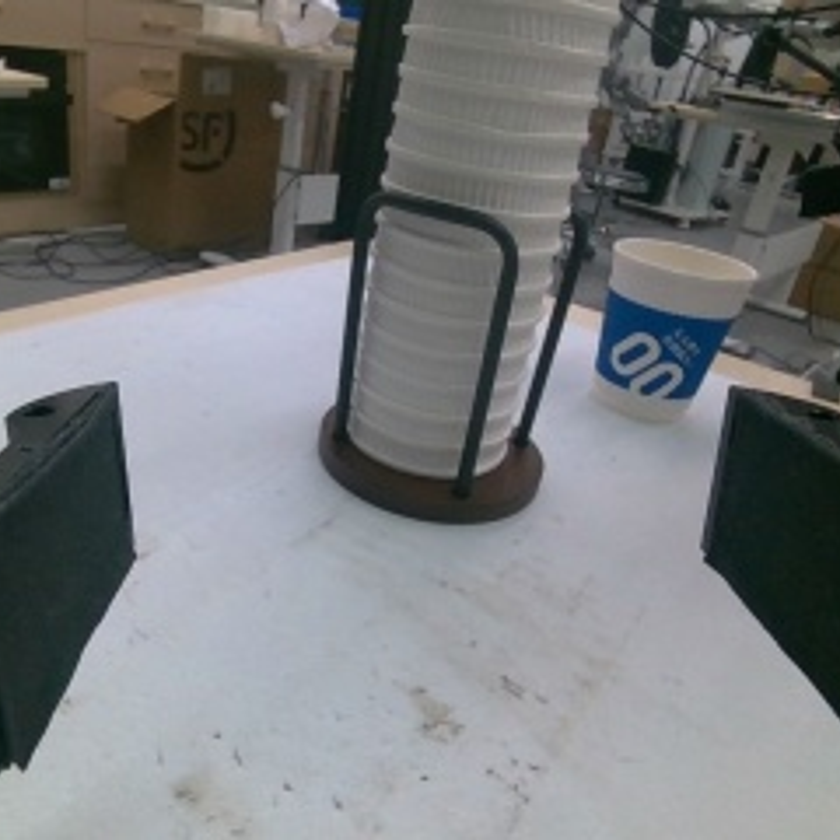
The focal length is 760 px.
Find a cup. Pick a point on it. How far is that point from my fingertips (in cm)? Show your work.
Where the fingertips would meet: pixel (420, 461), depth ≈ 11.2 cm
Cup: pixel (677, 285), depth ≈ 40.4 cm
Forward = object depth - fingertip depth = 40.4 - 11.2 = 29.2 cm
Right of the fingertips ≈ 16.6 cm
Down from the fingertips ≈ -7.7 cm
Total distance = √(forward² + right² + down²) = √(29.2² + 16.6² + (-7.7)²) = 34.5 cm
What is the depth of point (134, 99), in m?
2.388
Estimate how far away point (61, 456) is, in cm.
8.3
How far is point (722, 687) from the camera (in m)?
0.259
